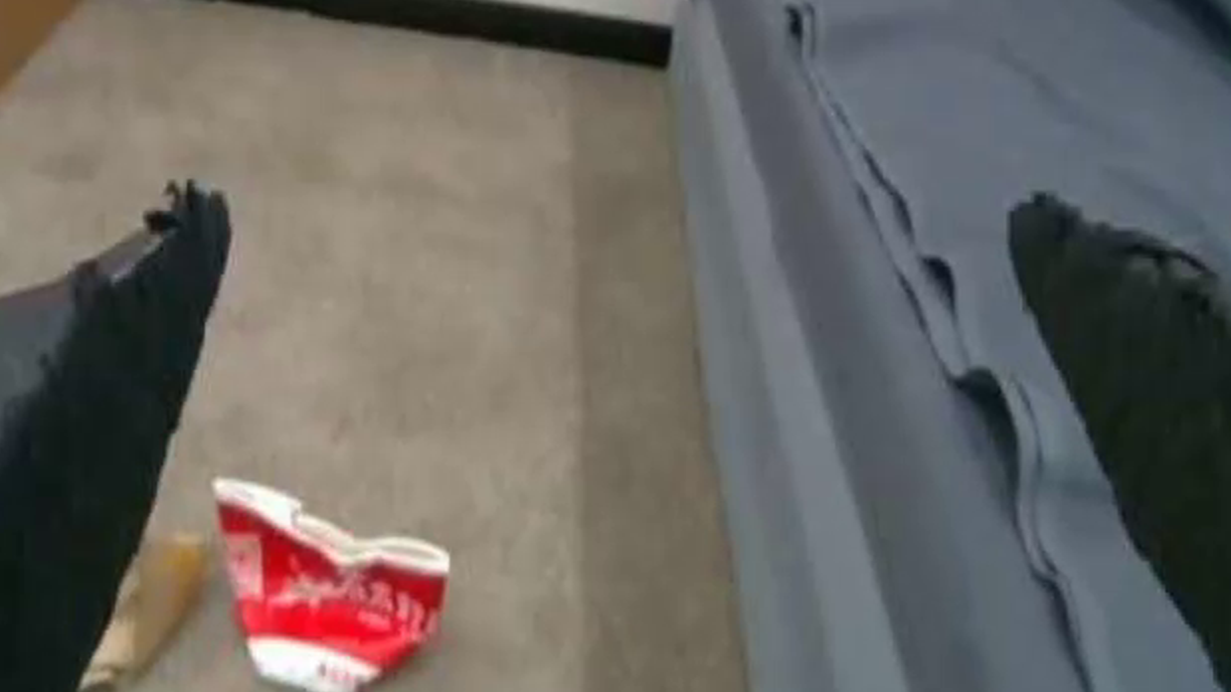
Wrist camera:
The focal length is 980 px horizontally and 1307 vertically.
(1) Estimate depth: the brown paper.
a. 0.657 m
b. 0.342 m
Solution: a
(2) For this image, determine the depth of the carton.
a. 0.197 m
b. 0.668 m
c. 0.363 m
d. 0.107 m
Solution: b
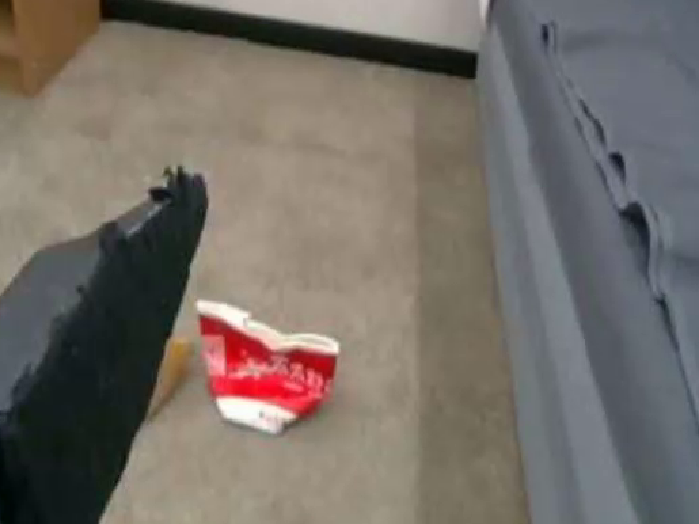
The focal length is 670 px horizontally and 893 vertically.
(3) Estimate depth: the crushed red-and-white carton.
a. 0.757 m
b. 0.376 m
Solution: a
